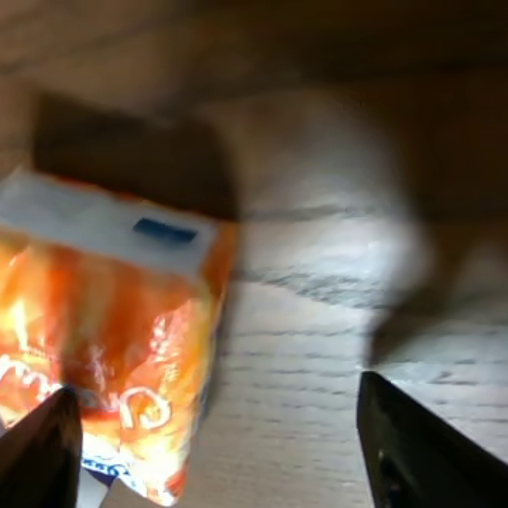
Compared with the jaws, the packet at [95, 267] is off to the left.
In the camera picture, the vertical way to aim at the packet at [95, 267] is up.
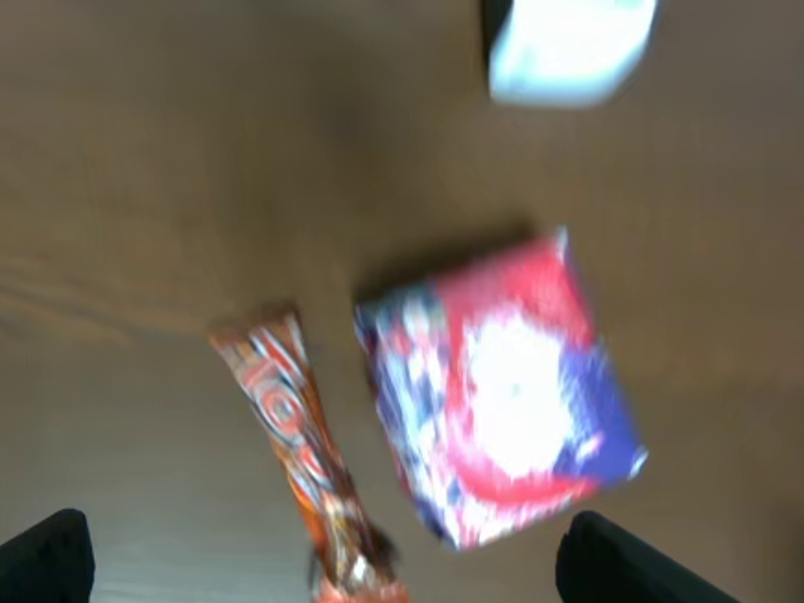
Compared with the jaws, the orange packet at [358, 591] is off to the right.
In the camera picture, the vertical way to aim at the orange packet is down.
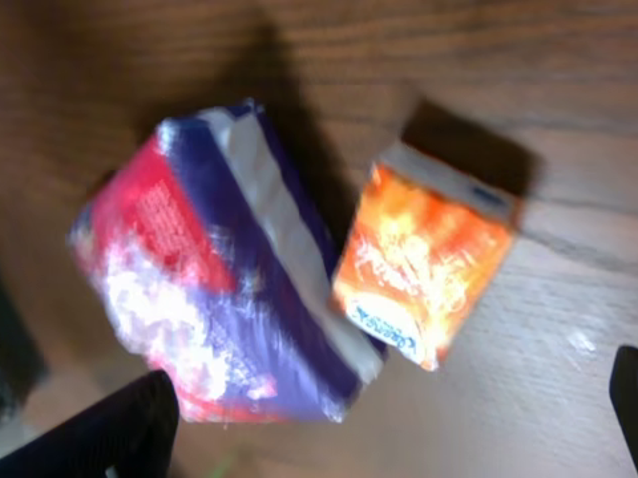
Compared with the jaws, the orange packet is off to the right.
In the camera picture, the vertical way to aim at the orange packet is up.
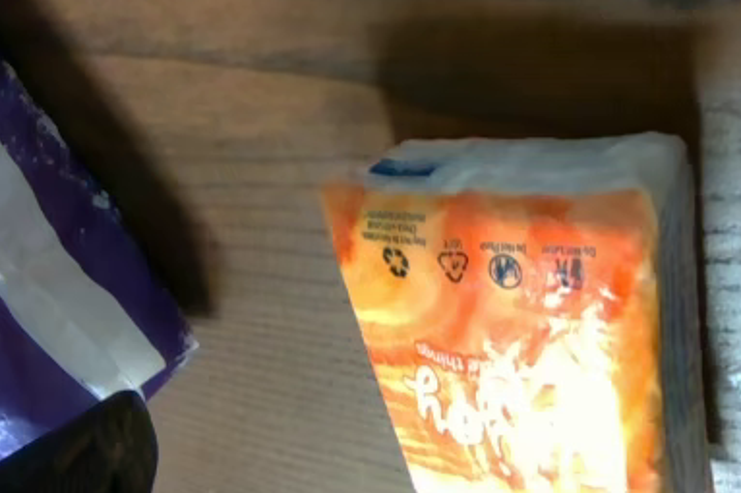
Compared with the jaws, the purple packet at [12, 319] is off to the left.
In the camera picture, the vertical way to aim at the orange packet at [515, 240] is up.
